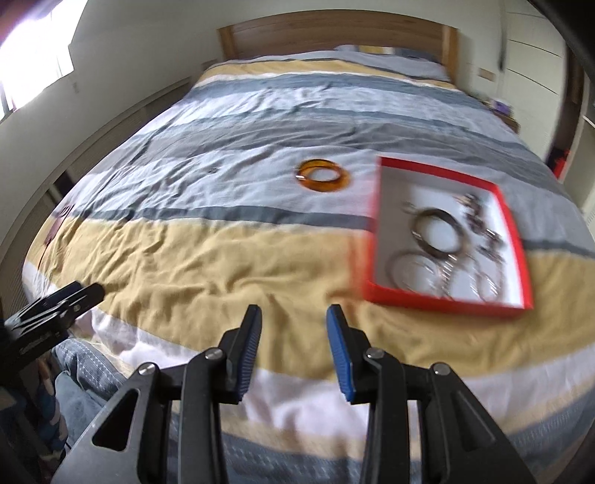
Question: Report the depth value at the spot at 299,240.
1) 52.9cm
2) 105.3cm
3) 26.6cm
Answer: 3

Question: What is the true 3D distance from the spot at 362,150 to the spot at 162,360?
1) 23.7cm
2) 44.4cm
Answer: 2

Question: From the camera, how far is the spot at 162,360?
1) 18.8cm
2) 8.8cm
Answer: 1

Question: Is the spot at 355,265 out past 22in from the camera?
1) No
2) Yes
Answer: 1

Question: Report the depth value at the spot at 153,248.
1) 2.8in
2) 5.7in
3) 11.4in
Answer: 3

